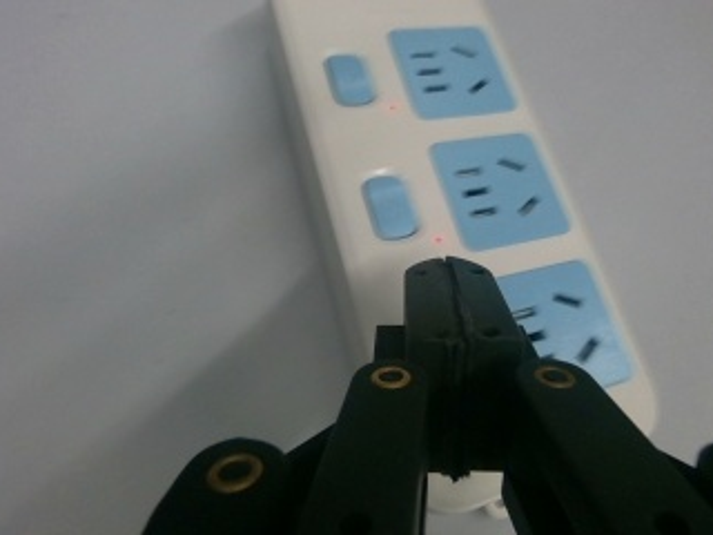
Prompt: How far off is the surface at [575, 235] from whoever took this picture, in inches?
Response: Roughly 5.3 inches.

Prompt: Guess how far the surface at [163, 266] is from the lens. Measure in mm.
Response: Approximately 144 millimeters.

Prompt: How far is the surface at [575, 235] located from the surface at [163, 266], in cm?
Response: The distance is about 11.9 centimeters.

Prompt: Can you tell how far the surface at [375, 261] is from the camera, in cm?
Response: The camera is 12.5 centimeters from the surface at [375, 261].

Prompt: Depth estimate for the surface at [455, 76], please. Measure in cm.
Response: It's roughly 14.7 centimeters from the lens.

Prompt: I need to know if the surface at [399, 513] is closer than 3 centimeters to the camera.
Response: No.

